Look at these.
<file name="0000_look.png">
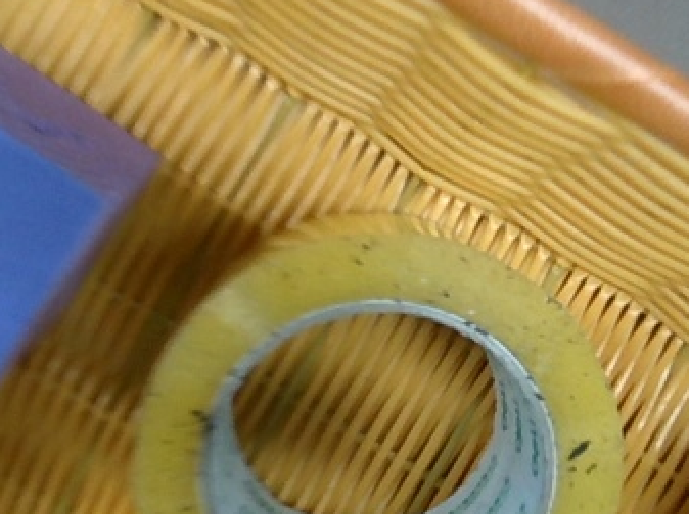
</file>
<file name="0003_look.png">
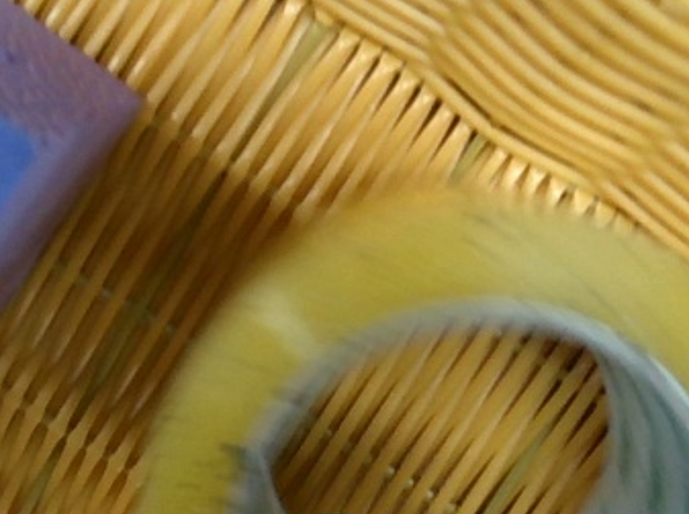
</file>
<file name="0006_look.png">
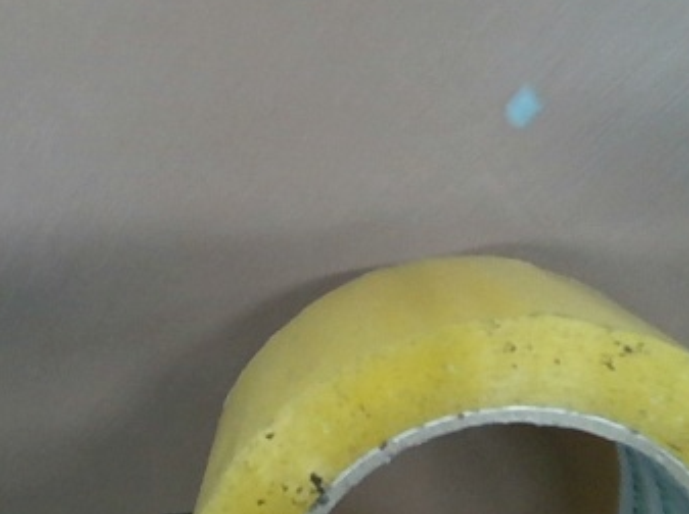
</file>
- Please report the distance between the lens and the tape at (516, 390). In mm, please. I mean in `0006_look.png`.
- ~120 millimetres
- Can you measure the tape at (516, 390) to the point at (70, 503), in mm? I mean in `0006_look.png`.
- ~142 millimetres
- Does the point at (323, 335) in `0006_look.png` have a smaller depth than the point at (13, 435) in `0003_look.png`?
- Yes
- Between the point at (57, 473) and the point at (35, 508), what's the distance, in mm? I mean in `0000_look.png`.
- ~14 millimetres
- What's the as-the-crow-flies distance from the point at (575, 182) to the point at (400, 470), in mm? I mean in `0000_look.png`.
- ~100 millimetres
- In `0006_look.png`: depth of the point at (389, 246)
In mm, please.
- ~200 millimetres
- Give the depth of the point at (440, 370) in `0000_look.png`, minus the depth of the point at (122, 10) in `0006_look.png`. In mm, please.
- 33 millimetres
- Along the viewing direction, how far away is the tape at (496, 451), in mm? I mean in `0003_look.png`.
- ~177 millimetres
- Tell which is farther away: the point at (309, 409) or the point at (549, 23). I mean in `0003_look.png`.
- The point at (309, 409)
